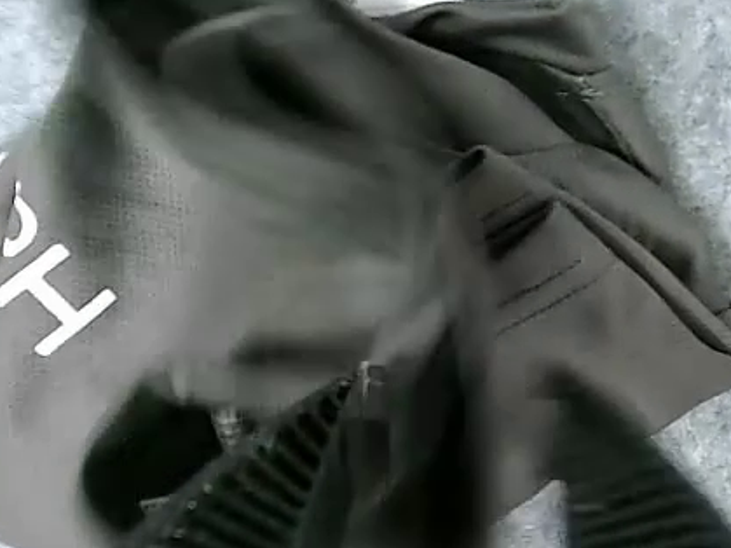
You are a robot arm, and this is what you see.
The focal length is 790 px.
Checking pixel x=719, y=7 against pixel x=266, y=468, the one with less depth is pixel x=266, y=468.
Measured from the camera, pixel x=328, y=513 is 4.2 in away.
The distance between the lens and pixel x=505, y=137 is 7.2 in.
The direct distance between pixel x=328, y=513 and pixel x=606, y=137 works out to 4.7 in.
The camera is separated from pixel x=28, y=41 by 7.6 in.
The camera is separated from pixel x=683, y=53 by 7.2 in.
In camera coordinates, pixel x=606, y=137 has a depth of 7.3 in.
